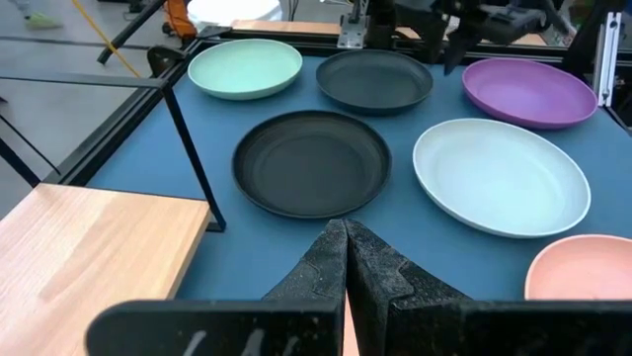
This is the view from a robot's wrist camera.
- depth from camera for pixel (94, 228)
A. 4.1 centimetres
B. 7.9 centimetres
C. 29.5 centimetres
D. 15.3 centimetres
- C
